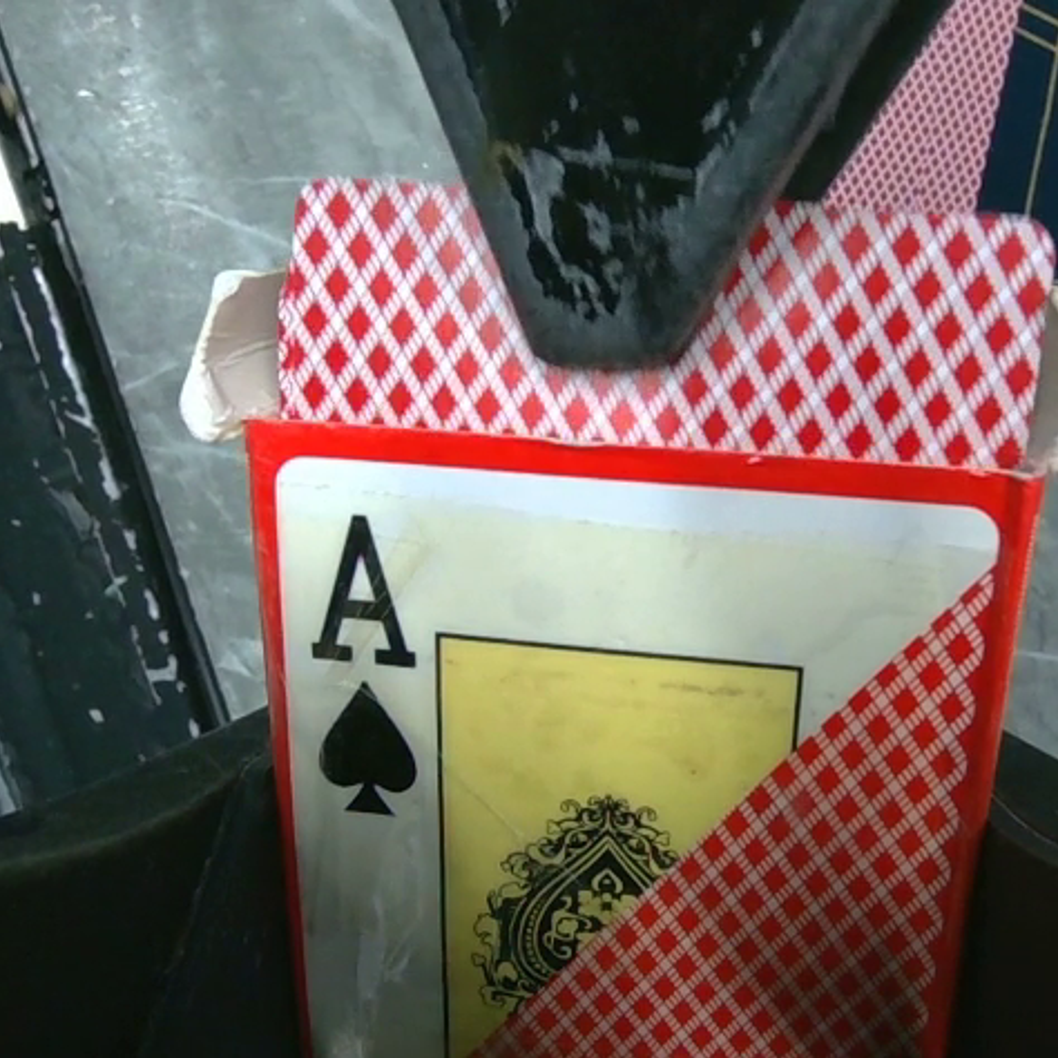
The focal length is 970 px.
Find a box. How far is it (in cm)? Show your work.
Pixel: (643, 782)
Opposite edges: (266, 624), (1016, 624)
Apparent size = 1016 - 266 = 750 px
Physical size ~ 6.3 cm
Depth = focal length * physical size / apparent size = 970 * 6.3 / 750 = 8.1 cm
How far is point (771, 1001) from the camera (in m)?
0.087
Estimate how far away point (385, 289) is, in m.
0.078
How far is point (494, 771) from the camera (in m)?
0.085
